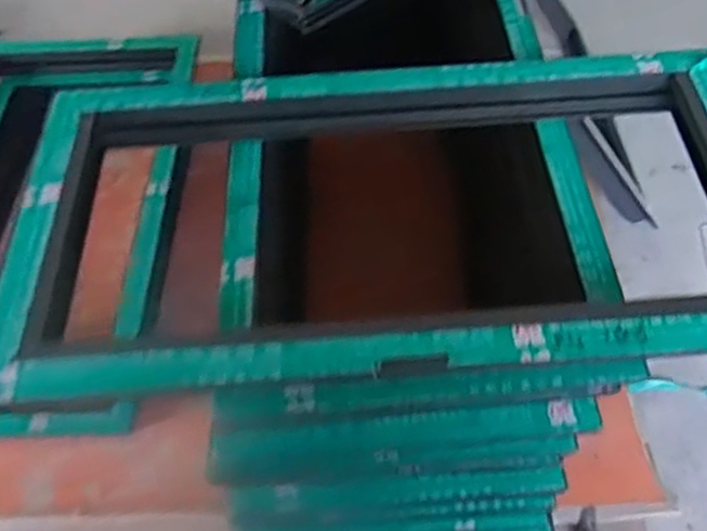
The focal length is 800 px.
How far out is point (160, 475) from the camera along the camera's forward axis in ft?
5.27

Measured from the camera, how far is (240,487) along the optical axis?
114.5cm

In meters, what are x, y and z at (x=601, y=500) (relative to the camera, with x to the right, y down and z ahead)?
(0.468, 0.438, 1.499)

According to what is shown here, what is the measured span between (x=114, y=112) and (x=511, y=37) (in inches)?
25.16

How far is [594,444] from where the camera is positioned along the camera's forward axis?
61.20 inches

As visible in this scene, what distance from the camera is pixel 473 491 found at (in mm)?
1184

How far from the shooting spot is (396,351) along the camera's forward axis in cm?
84.8

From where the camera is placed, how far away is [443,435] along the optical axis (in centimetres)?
107.0

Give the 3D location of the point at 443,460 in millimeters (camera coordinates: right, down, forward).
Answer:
(128, 269, 1124)

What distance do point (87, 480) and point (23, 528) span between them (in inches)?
5.15

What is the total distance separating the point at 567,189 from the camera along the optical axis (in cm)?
106.7

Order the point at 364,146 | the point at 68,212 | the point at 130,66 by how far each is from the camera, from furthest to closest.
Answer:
the point at 130,66 → the point at 364,146 → the point at 68,212

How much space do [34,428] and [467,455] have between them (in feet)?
2.89

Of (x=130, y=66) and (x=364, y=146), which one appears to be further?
(x=130, y=66)

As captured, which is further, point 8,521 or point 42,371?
point 8,521

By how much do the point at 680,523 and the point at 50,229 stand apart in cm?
119.8

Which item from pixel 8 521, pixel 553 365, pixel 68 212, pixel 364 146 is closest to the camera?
pixel 553 365

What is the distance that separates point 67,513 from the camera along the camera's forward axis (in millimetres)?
1538

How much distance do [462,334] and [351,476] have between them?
361 mm

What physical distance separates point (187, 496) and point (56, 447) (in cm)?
26.6

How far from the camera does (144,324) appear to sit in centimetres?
153.8

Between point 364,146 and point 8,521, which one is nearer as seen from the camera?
point 8,521

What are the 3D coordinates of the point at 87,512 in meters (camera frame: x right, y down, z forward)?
(-0.486, 0.451, 1.531)
